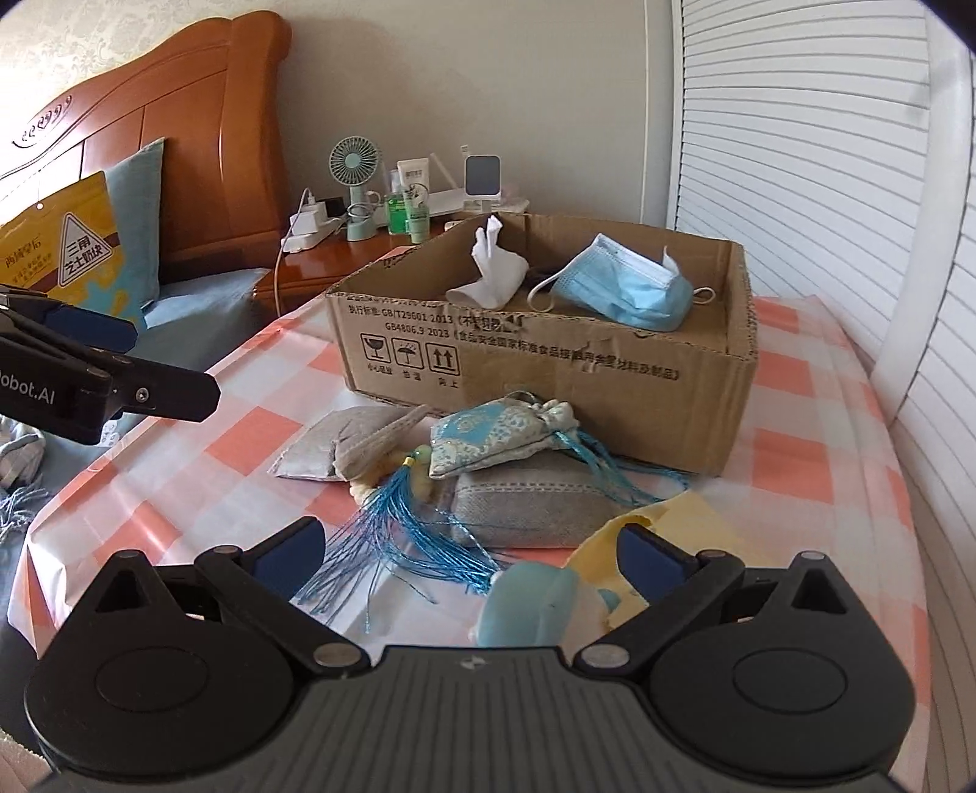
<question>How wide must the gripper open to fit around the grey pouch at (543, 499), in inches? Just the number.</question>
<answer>1.7</answer>
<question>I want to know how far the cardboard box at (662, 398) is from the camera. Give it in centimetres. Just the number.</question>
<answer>20.9</answer>
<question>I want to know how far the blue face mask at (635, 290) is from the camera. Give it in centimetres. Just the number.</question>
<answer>32.4</answer>
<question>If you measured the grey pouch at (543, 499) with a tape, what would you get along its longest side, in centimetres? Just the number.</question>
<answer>8.5</answer>
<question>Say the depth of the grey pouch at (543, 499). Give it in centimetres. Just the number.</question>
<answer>21.3</answer>
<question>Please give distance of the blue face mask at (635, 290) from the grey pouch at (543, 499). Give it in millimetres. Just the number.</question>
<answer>199</answer>
